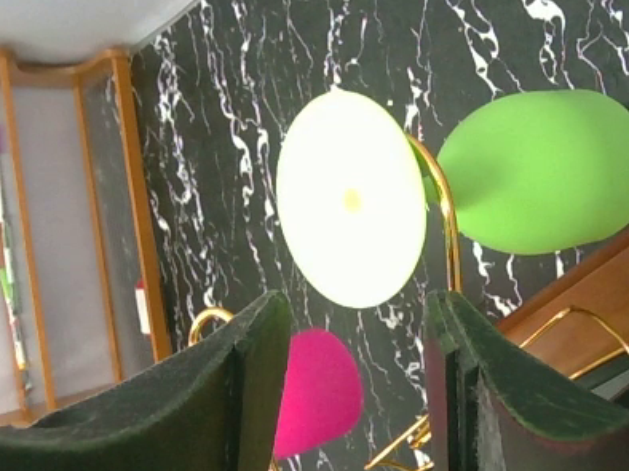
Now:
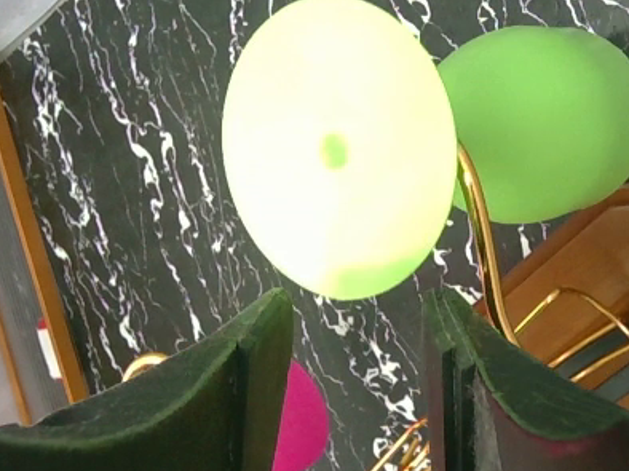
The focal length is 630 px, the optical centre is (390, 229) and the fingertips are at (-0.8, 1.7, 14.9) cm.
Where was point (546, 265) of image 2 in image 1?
[574, 288]
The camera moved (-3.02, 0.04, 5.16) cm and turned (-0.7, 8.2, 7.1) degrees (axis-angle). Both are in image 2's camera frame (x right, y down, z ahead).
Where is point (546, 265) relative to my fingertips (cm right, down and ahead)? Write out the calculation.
Same point in image 1: (574, 288)
Lens distortion: small
Without the rotation = (574, 288) rotated by (0.7, -8.2, -7.1) degrees = (485, 262)
Disparity in x = 485 - 546 = -61 px
Pixels from centre = 485 - 390 = 95 px
Depth = (focal length * move right - pixels from centre * move ahead) / disparity = (630 * (-3.02) - 95 * 5.16) / (-61) = (-1902.6 - 490.2) / (-61) = -2392.8 / (-61) = 39.2 cm
Right of the camera = (x - centre x) * depth / focal length = (546 - 390) * 39.2 / 630 = 9.7 cm
Down from the camera = (y - centre y) * depth / focal length = (265 - 229) * 39.2 / 630 = 2.2 cm
Offset = (right, down, depth) - fingertips = (9.7, 2.2, 39.2) - (-0.8, 1.7, 14.9) = (10.5, 0.5, 24.3) cm
Is that point where the fingertips would close? no
